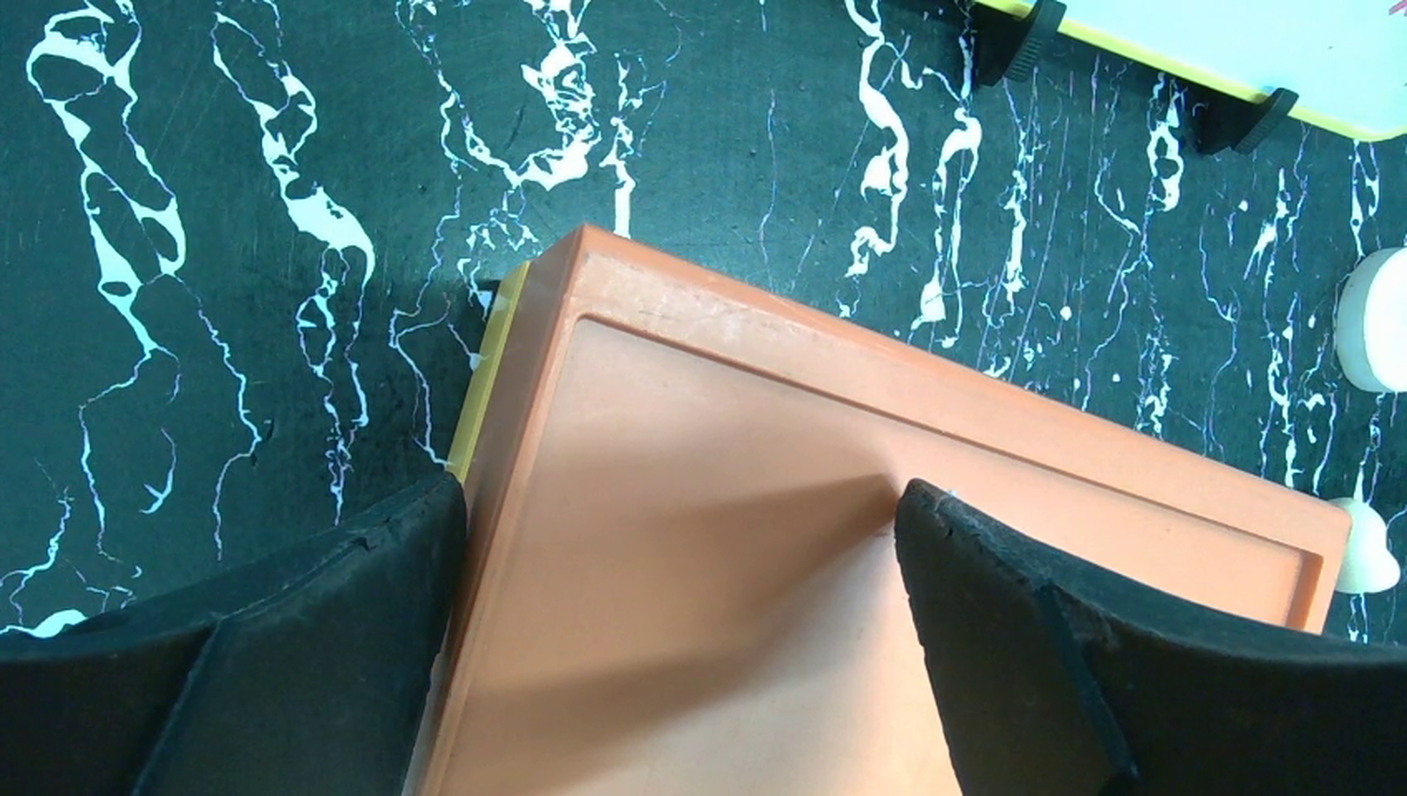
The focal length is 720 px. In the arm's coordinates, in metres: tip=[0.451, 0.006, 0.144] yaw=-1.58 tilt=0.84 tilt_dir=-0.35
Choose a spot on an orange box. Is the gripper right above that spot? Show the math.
Orange box: at (701, 431)
Where the gripper would land: (679, 490)
Offset right in the picture ≈ -0.002 m
Offset up in the picture ≈ 0.015 m
Picture right, in the arm's axes = (cos(yaw), sin(yaw)) = (cos(-1.58), sin(-1.58)) = (-0.009, -1.000)
Picture up, in the arm's axes = (-sin(yaw), cos(yaw)) = (1.000, -0.009)
Move = offset right × picture right + offset up × picture up = -0.002 × (-0.009, -1.000) + 0.015 × (1.000, -0.009) = (0.015, 0.002) m
New position = tip + move = (0.451, 0.006) + (0.015, 0.002) = (0.466, 0.008) m
Distance to move = √(0.015² + 0.002²) = 0.015 m
Lined up (within 0.02 m)? 0.015 < 0.02, so yes
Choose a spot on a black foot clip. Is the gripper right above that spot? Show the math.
Black foot clip: at (1012, 40)
Where the gripper would land: (679, 490)
Offset right in the picture ≈ 0.187 m
Offset up in the picture ≈ 0.154 m
Picture right, in the arm's axes = (cos(yaw), sin(yaw)) = (cos(-1.58), sin(-1.58)) = (-0.009, -1.000)
Picture up, in the arm's axes = (-sin(yaw), cos(yaw)) = (1.000, -0.009)
Move = offset right × picture right + offset up × picture up = 0.187 × (-0.009, -1.000) + 0.154 × (1.000, -0.009) = (0.152, -0.188) m
New position = tip + move = (0.451, 0.006) + (0.152, -0.188) = (0.603, -0.182) m
Distance to move = √(0.152² + (-0.188)²) = 0.242 m
Lined up (within 0.02 m)? 0.242 ≥ 0.02, so no
